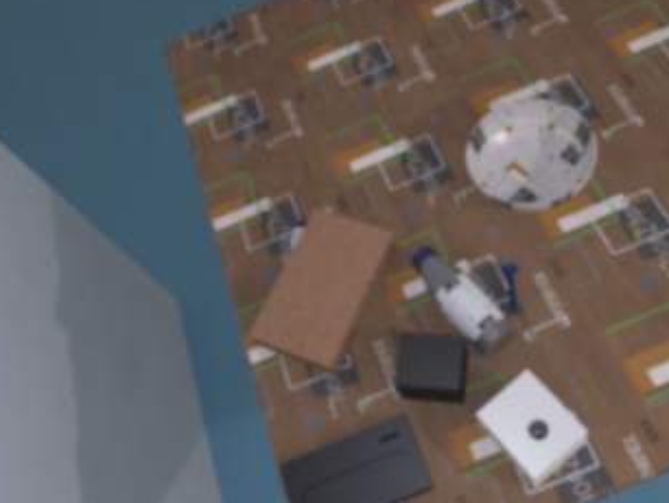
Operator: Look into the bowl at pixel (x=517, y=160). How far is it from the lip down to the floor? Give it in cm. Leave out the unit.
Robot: 4.1
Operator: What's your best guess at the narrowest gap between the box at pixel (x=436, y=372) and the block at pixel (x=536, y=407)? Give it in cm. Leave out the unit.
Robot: 2.6
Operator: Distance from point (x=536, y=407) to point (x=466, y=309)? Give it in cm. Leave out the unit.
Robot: 12.2
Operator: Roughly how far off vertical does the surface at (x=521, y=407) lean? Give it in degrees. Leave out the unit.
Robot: 89
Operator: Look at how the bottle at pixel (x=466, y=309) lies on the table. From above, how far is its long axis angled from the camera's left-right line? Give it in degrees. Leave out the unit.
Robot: 56
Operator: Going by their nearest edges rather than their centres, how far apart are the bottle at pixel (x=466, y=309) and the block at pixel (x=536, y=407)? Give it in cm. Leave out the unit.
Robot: 4.4
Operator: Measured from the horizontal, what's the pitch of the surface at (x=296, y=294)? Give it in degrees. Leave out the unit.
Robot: 0
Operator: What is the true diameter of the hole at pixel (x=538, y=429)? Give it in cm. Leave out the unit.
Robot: 2.0
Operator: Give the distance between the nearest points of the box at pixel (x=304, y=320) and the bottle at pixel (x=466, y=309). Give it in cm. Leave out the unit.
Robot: 3.2
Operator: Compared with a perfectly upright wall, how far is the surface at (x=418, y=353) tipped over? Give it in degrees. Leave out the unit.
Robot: 90
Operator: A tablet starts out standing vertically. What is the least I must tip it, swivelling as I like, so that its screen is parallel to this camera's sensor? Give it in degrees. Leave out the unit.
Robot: 59
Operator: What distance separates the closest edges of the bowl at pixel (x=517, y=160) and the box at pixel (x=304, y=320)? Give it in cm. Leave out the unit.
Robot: 10.8
